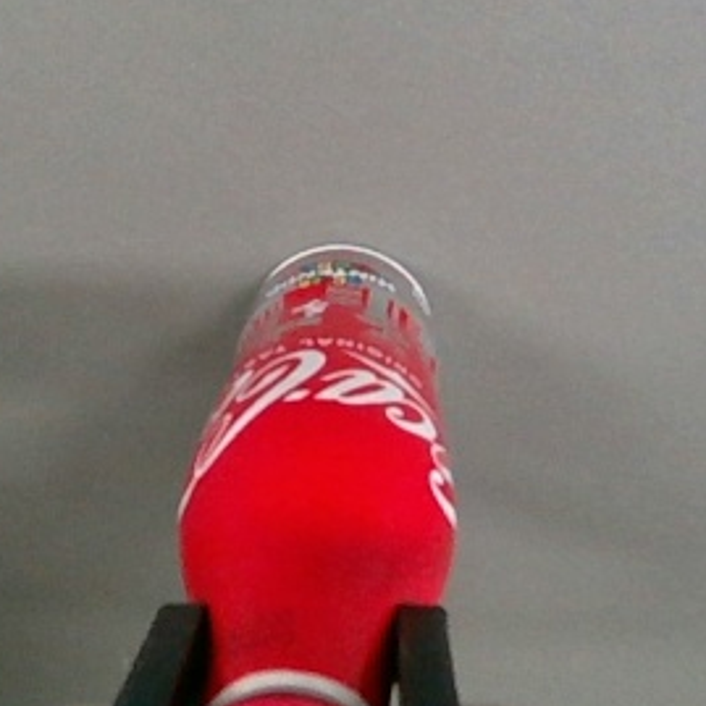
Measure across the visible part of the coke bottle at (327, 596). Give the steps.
Actual size ≈ 4.1 cm
Edge pixels: (188, 592), (442, 600)
Size in pixels = √((442 - 188)² + (600 - 592)²) = 254 px
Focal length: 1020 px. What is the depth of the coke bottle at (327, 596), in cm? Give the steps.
Depth = focal length × actual size / size in pixels = 1020 × 4.1 / 254 = 16.5 cm
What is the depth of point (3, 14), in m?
0.261
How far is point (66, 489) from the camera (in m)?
0.305
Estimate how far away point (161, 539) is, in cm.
31.1
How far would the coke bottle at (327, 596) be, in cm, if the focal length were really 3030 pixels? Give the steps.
Depth = focal length × actual size / size in pixels = 3030 × 4.1 / 254 = 48.9 cm
